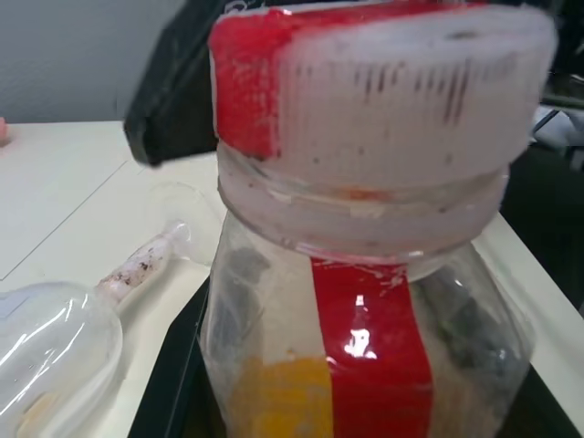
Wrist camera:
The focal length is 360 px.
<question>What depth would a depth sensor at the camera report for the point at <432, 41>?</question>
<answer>5.6cm, roughly.</answer>
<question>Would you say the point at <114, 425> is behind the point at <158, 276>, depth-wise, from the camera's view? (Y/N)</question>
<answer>N</answer>
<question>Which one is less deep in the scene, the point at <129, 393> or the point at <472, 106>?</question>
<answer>The point at <472, 106>, by the look of it.</answer>
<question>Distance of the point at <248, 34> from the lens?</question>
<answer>5.8cm, roughly.</answer>
